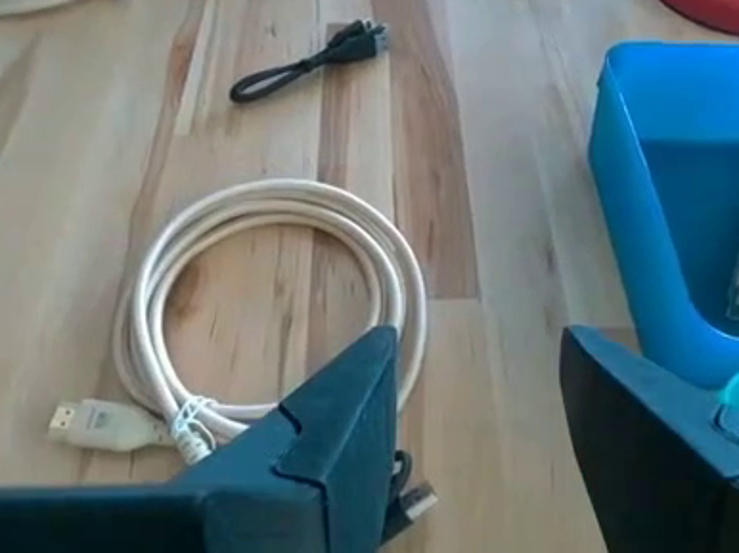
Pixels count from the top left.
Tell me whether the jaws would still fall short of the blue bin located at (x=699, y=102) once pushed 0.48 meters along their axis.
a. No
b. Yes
a.
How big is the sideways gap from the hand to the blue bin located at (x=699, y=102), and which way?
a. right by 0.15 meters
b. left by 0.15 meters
a.
